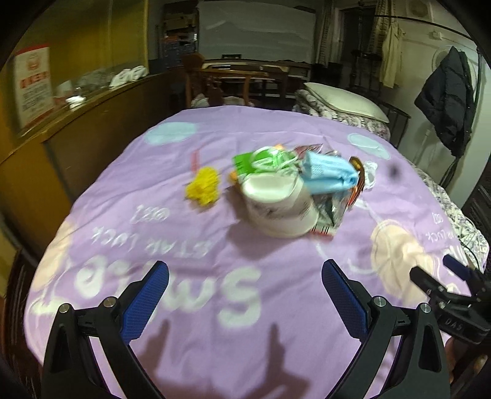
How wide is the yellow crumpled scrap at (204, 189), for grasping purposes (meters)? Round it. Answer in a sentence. The yellow crumpled scrap at (204, 189) has a width of 0.04 meters.
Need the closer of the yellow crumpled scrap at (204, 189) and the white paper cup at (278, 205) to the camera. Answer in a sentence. Comparing how far the yellow crumpled scrap at (204, 189) and the white paper cup at (278, 205) are from the camera, the nearer is the white paper cup.
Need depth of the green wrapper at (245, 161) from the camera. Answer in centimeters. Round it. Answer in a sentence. The camera sees the green wrapper at (245, 161) at a depth of 24 centimeters.
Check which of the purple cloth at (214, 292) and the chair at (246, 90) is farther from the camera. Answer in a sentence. Comparing how far the purple cloth at (214, 292) and the chair at (246, 90) are from the camera, the farther is the chair.
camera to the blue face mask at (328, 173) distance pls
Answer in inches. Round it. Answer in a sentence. The range from the camera to the blue face mask at (328, 173) is 7 inches.
